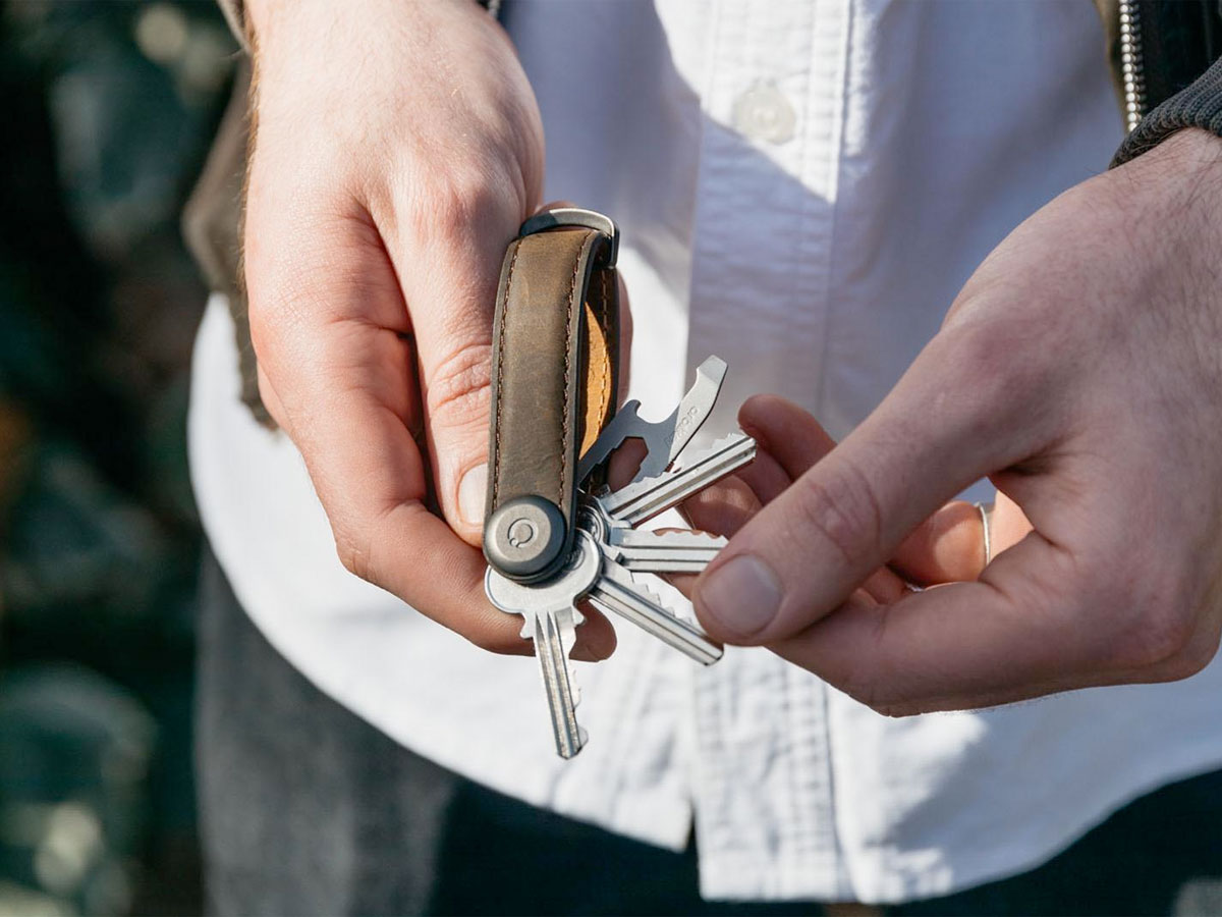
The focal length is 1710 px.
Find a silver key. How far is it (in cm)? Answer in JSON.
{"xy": [555, 631], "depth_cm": 40.8}
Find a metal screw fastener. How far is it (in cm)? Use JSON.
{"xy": [524, 538], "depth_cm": 40.5}
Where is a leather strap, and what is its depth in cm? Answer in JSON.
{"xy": [550, 385], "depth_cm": 41.3}
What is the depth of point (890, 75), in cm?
47.1
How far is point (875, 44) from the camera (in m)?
0.464
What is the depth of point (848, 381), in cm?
51.2
